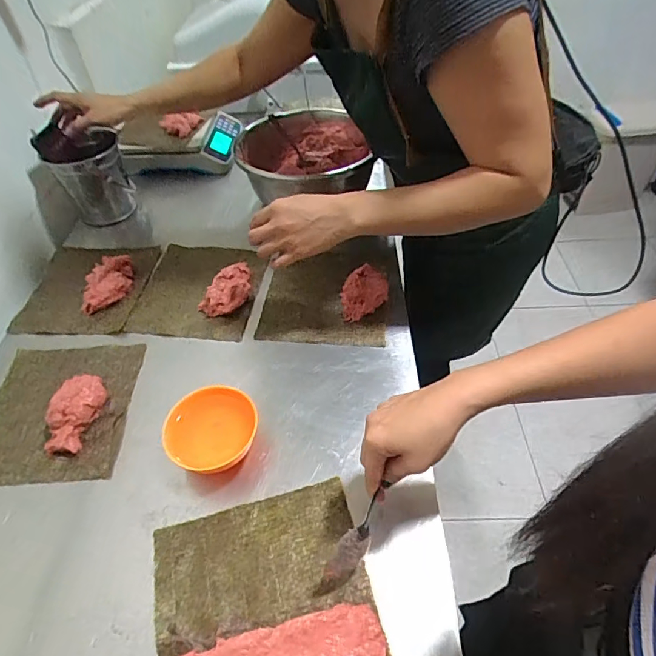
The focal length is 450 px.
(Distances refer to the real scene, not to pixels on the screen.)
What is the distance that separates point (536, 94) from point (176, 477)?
0.592 m

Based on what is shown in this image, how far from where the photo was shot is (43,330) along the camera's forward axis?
67.6cm

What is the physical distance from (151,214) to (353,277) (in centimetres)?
49.8

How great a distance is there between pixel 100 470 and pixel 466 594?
980 millimetres

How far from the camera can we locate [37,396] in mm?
592

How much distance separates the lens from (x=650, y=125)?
1749 mm

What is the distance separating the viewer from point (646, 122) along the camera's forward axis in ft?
5.699

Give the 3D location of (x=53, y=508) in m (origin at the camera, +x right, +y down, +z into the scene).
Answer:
(-0.305, 0.200, 0.499)

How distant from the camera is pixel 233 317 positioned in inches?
26.74

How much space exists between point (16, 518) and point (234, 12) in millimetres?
1173

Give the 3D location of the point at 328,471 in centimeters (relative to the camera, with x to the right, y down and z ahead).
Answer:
(0.1, 16.3, 51.0)

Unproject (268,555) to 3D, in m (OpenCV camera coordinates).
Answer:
(-0.060, 0.230, 0.453)

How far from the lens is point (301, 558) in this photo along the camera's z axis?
0.450 meters

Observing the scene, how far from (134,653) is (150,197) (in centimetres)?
81.1

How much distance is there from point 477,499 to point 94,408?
1096 mm

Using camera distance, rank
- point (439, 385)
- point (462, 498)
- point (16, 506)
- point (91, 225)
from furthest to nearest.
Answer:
point (462, 498) > point (91, 225) > point (16, 506) > point (439, 385)

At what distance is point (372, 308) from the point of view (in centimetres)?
66.1

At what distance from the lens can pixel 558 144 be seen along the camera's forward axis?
655mm

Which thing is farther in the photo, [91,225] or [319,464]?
[91,225]

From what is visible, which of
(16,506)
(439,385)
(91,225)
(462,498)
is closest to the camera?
(439,385)

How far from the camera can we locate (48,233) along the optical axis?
2.794ft

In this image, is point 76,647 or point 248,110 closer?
point 76,647

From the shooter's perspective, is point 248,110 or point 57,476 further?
point 248,110
